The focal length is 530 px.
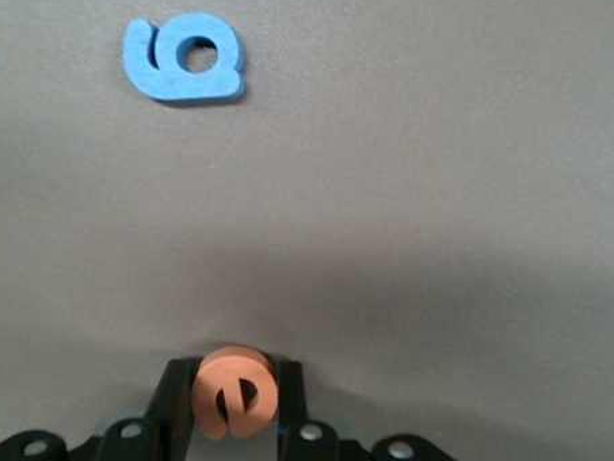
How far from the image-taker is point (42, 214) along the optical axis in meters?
0.156

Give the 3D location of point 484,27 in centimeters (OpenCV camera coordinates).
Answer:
(5.1, -5.8, 15.0)

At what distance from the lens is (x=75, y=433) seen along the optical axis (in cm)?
16.6

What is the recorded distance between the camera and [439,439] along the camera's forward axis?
167 millimetres

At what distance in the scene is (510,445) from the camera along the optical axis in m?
0.168

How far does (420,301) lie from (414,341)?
12 mm

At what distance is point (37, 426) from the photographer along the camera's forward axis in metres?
0.166

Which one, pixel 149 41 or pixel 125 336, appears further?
pixel 125 336

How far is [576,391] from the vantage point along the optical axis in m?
0.165

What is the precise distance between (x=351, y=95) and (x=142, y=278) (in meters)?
0.084

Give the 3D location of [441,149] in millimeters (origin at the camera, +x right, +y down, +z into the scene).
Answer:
(39, -24, 155)

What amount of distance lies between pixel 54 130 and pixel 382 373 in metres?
0.124

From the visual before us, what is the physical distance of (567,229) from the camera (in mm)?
158

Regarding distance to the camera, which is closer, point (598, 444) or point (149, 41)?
point (149, 41)

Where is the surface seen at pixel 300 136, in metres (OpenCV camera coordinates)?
(-0.002, -0.028, 0.154)

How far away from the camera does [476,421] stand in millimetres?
167

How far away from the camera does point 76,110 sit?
15.2 centimetres

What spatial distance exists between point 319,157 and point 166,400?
0.079 metres

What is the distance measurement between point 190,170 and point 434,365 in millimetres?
95

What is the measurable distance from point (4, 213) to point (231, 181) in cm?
7.2
